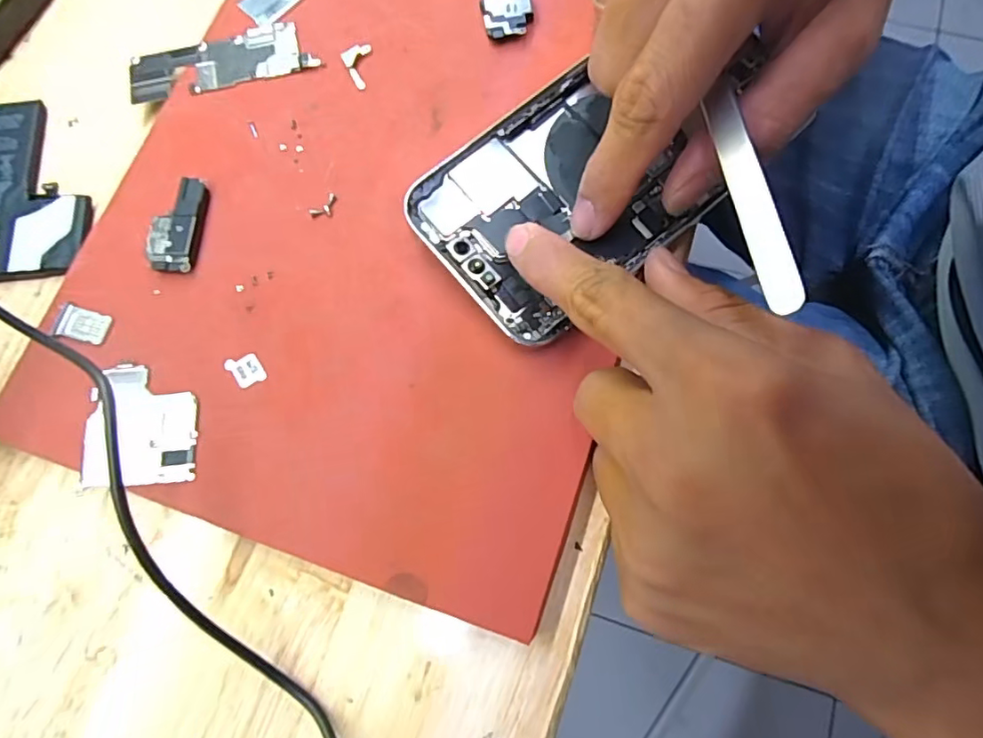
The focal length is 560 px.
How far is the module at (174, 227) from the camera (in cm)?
20.3
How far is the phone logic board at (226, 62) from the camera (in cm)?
22.4
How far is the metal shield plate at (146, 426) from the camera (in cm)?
18.6
